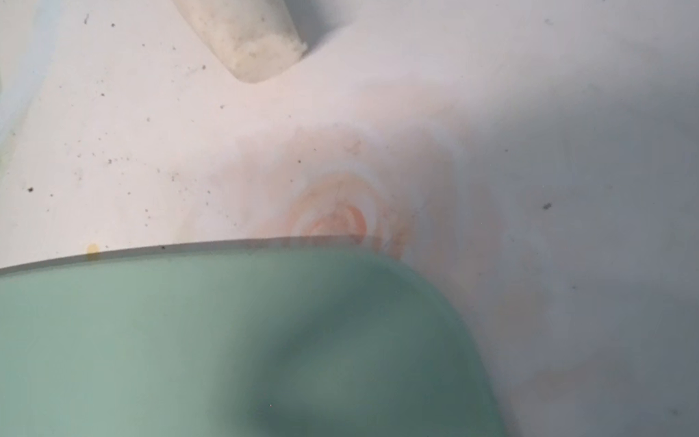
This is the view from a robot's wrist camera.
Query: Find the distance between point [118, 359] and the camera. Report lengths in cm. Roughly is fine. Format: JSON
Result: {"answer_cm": 14}
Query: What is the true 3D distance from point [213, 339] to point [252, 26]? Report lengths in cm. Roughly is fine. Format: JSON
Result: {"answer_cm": 8}
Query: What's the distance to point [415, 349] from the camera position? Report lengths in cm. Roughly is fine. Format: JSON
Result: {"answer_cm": 11}
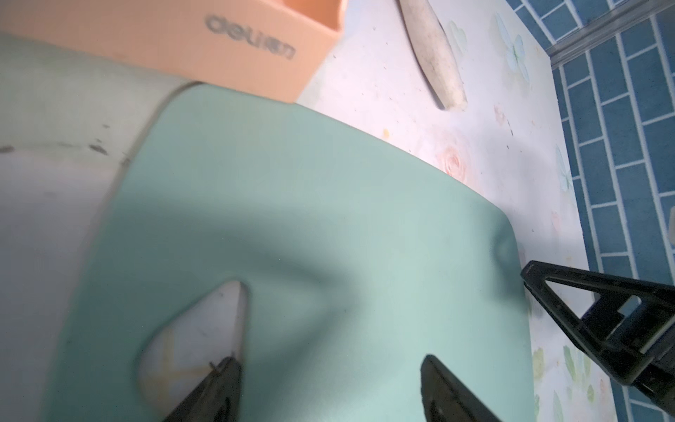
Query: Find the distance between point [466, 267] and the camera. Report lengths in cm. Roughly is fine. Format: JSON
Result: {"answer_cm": 19}
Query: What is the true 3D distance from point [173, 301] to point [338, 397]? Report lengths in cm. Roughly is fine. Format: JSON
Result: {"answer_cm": 8}
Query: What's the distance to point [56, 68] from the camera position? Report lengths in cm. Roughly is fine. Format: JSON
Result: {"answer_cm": 8}
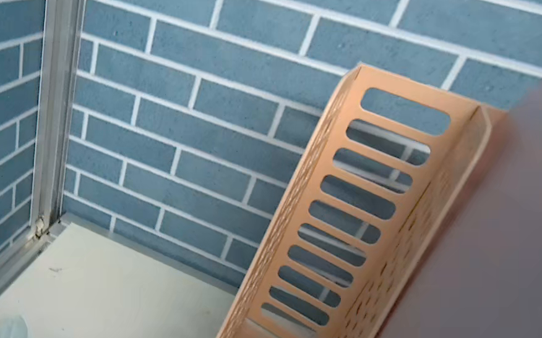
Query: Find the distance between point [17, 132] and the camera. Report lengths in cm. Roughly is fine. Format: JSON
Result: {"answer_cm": 42}
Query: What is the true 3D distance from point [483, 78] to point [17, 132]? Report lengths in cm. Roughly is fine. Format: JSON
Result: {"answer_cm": 46}
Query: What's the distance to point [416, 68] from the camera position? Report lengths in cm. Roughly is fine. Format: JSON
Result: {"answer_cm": 44}
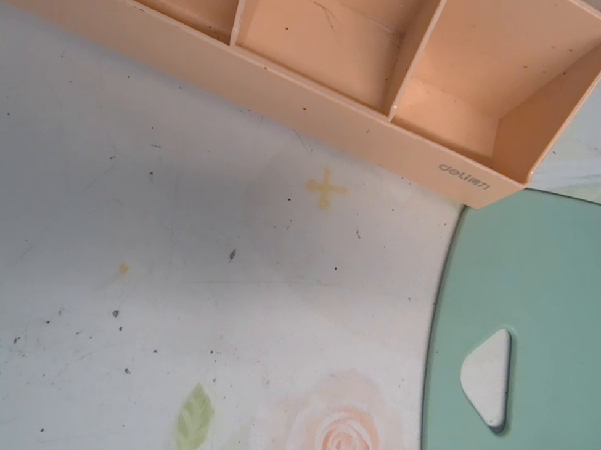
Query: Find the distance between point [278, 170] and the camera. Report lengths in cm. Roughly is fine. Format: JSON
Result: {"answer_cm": 24}
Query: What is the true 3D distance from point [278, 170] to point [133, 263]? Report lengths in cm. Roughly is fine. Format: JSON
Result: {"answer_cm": 9}
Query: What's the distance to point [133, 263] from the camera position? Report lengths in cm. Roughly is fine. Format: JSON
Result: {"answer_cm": 22}
